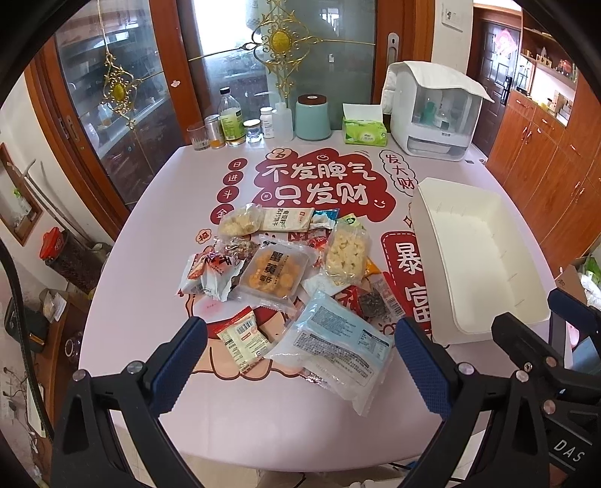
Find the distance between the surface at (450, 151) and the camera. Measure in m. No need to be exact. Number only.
0.58

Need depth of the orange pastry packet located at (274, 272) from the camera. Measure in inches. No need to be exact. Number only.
14

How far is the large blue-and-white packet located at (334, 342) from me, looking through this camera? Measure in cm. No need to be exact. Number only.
27

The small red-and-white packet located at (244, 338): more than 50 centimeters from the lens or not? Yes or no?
no

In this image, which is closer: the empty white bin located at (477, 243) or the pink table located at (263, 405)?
pink table

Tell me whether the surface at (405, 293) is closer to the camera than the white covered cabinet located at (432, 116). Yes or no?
yes

